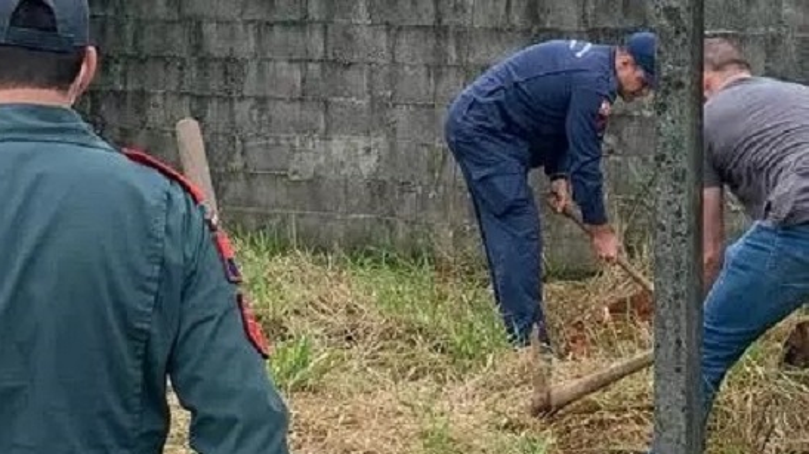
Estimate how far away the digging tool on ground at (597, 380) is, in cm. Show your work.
Edge pixels: (531, 361), (653, 361)
Actual size ~ 36.9 cm
Size in pixels = 653 - 531 = 122 px
Focal length ~ 1850 px
Distance from the camera = focal length * actual size / size in pixels = 1850 * 36.9 / 122 = 559.5 cm
